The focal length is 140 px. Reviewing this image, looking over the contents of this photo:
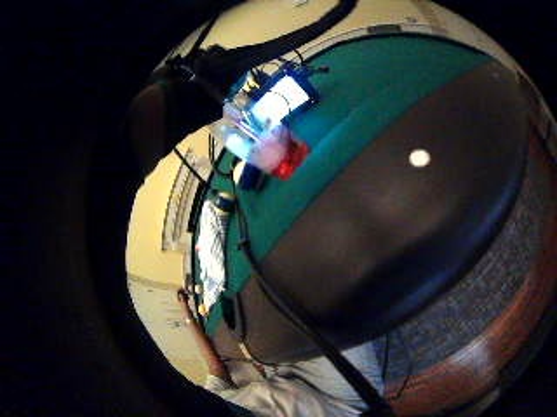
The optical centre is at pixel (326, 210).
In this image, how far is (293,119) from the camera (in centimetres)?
26.6

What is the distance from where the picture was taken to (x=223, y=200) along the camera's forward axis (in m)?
0.29

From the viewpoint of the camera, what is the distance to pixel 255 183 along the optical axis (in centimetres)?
24.5

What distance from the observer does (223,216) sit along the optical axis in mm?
297
